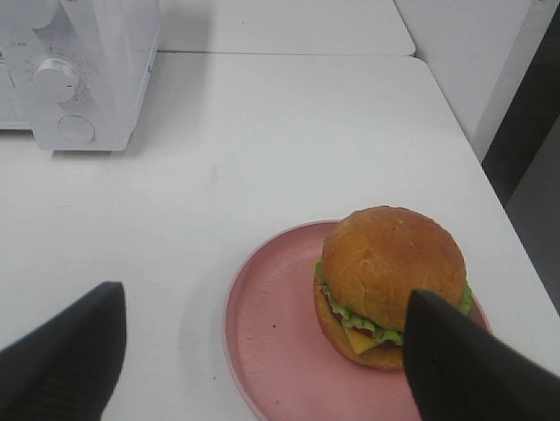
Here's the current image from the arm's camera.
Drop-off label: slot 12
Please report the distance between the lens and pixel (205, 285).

419 millimeters

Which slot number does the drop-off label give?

slot 12

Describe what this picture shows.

A burger sits on a pink plate on a white surface, with two blurry dark gripper fingers in front and a pale appliance at the back left.

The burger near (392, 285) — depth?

317 millimeters

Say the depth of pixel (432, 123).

591 millimeters

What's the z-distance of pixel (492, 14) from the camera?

523 millimeters

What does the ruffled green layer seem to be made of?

lettuce

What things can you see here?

burger, pink plate, pale appliance with round knobs, dark gripper fingers

